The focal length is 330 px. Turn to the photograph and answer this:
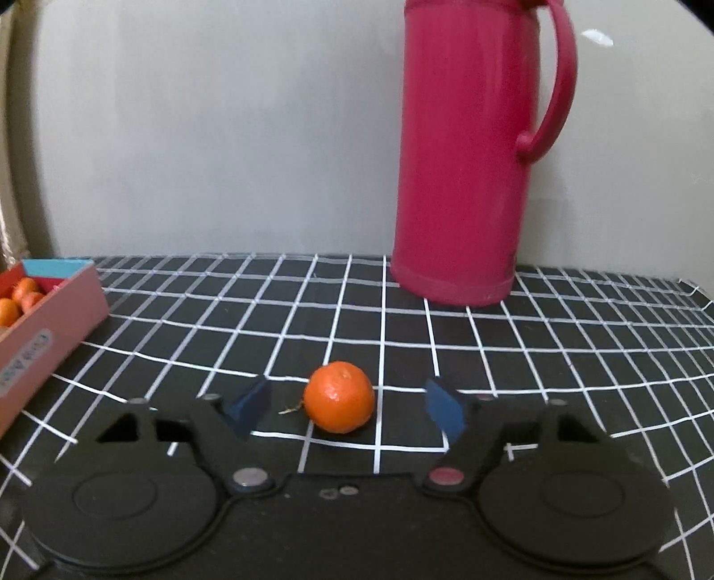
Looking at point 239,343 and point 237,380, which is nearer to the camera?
point 237,380

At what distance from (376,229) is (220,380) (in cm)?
26.4

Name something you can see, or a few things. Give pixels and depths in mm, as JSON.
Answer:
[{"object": "tall pink flask", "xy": [472, 147], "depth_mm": 231}]

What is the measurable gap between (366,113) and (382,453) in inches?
13.30

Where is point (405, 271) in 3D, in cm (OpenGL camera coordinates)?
(5.5, 2.9, -31.7)

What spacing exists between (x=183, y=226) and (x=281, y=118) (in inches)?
8.02

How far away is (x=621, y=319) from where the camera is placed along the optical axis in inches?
10.56

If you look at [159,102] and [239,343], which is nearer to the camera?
[239,343]

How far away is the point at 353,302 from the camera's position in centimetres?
30.0

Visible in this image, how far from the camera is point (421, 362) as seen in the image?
0.752ft

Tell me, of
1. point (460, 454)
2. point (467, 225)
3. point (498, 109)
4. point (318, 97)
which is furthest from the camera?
point (318, 97)

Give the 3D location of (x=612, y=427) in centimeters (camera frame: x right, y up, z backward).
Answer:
(17.9, -8.5, -16.0)

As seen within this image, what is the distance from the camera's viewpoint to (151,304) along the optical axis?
0.954 feet

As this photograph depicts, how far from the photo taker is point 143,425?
2.73 inches

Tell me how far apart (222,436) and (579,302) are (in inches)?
14.45

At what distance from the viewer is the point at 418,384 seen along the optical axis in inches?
8.26

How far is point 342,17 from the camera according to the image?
0.27 meters

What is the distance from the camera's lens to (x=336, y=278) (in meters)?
0.34
